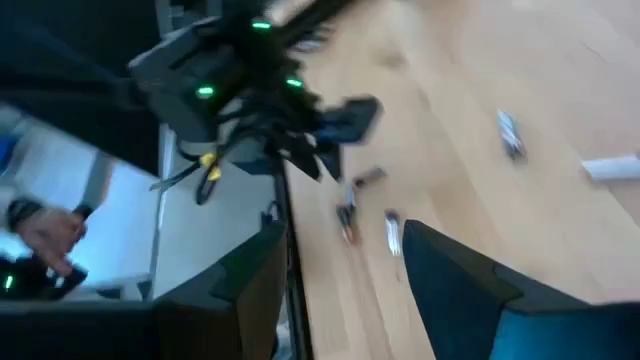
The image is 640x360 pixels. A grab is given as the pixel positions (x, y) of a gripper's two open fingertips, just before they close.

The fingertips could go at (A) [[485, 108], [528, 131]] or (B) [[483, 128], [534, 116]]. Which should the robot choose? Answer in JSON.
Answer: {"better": "B", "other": "slips"}

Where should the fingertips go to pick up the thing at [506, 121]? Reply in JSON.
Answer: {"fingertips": [[492, 139], [529, 129]]}

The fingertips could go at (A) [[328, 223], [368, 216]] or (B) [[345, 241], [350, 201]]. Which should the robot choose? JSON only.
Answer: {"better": "A", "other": "slips"}

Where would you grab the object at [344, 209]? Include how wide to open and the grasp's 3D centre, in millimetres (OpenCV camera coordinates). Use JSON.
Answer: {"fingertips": [[334, 219], [360, 217]], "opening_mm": 40, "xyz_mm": [36, 52, 418]}

